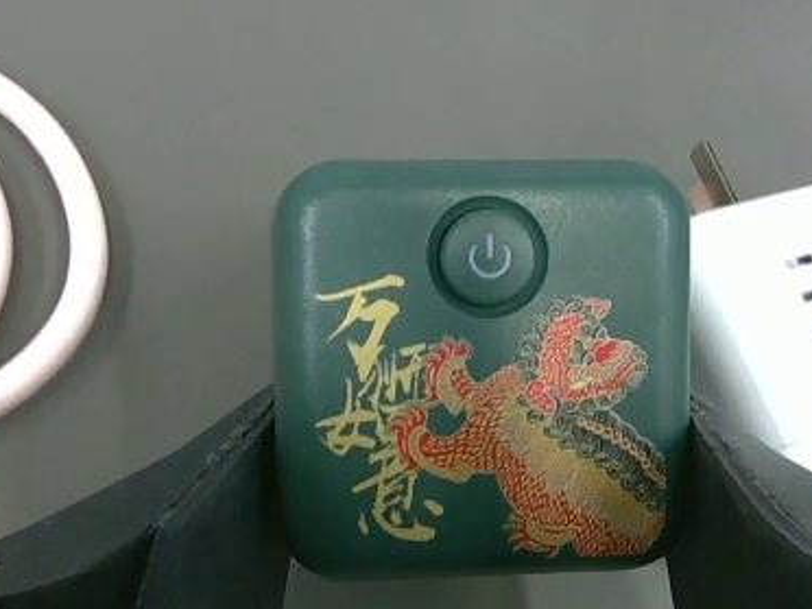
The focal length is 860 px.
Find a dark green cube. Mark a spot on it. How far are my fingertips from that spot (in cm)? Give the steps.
Where the fingertips would meet: at (477, 406), depth: about 14.9 cm
Dark green cube: at (483, 317), depth: about 11.3 cm
Forward = object depth - fingertip depth = 11.3 - 14.9 = -3.6 cm
Right of the fingertips: about 0.1 cm
Down from the fingertips: about -1.6 cm
Straight-line distance = sqrt(forward^2 + right^2 + down^2) = sqrt((-3.6)^2 + 0.1^2 + (-1.6)^2) = 3.9 cm
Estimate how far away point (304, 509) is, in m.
0.113
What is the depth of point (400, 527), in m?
0.113
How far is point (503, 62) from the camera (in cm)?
22.7
